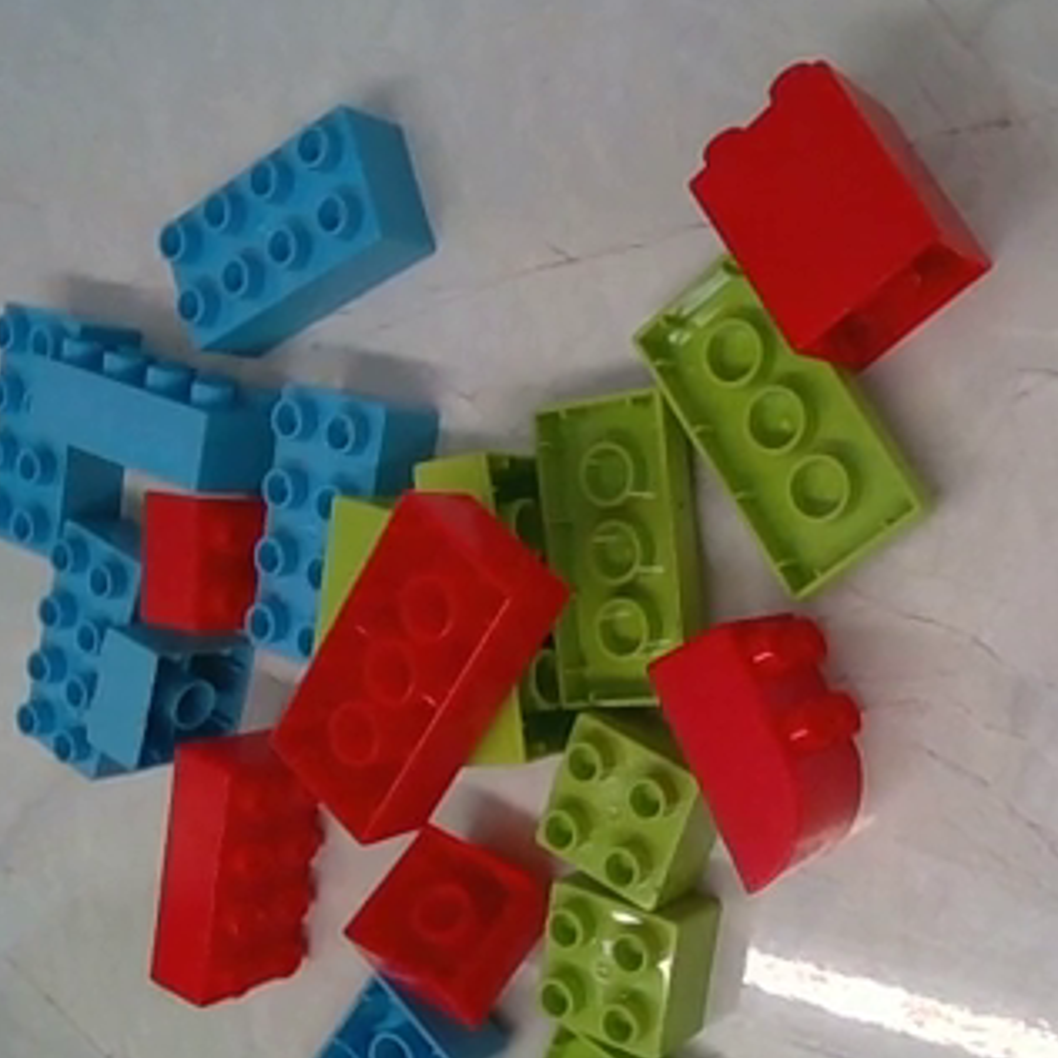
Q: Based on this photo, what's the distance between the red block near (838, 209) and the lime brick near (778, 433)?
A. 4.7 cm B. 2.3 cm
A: A
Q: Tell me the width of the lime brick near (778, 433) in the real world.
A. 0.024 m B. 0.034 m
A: B
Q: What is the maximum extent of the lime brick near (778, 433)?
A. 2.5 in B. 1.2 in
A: A
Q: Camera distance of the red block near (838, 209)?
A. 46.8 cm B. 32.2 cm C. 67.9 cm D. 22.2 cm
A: D
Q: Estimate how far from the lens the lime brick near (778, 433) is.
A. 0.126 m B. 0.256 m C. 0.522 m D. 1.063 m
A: B
